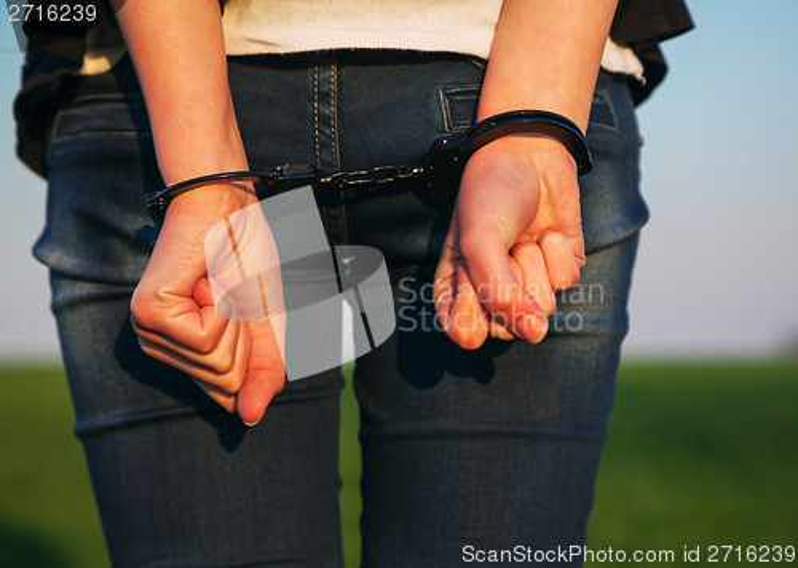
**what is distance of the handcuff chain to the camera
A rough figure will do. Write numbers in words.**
Fifty-three centimetres.

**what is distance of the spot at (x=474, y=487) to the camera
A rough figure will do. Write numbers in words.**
Fifty-five centimetres.

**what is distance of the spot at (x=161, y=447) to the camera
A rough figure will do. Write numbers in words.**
Fifty-six centimetres.

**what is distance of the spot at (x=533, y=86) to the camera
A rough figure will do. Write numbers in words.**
Fifty-two centimetres.

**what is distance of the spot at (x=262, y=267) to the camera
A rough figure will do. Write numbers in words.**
Fifty-two centimetres.

